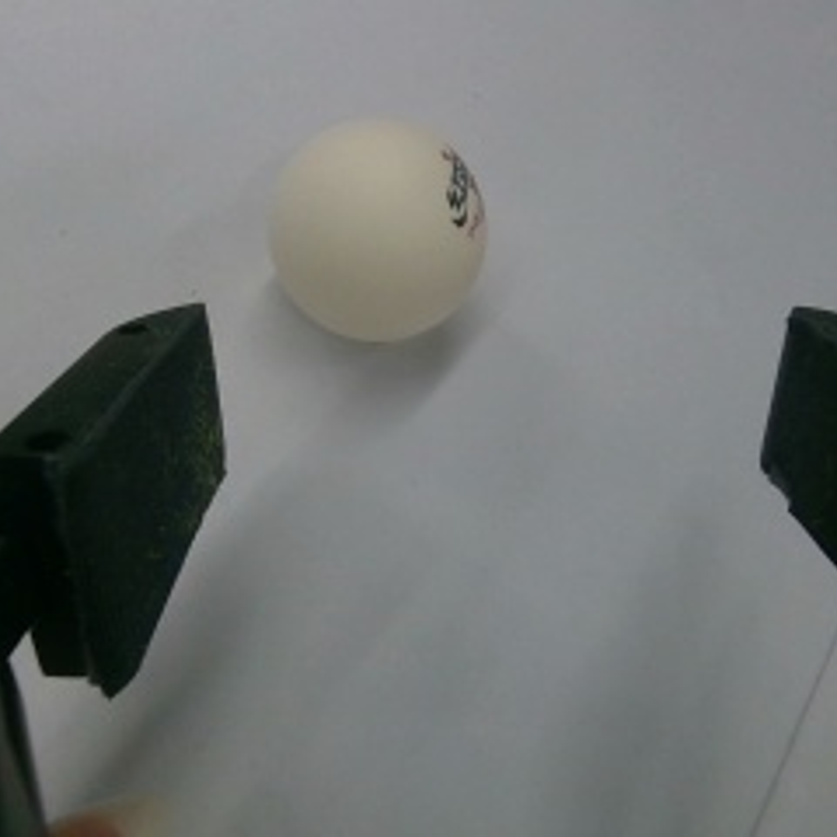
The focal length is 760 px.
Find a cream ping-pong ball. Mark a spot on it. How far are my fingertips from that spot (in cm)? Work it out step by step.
Where the fingertips would meet: pixel (479, 384), depth ~ 10.8 cm
Cream ping-pong ball: pixel (378, 235), depth ~ 12.3 cm
Forward = object depth - fingertip depth = 12.3 - 10.8 = 1.5 cm
Right of the fingertips ~ -1.6 cm
Down from the fingertips ~ -2.5 cm
Total distance = sqrt(forward**2 + right**2 + down**2) = sqrt(1.5**2 + (-1.6)**2 + (-2.5)**2) = 3.3 cm
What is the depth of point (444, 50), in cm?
19.7
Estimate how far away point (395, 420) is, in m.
0.146
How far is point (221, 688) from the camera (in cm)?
11.8
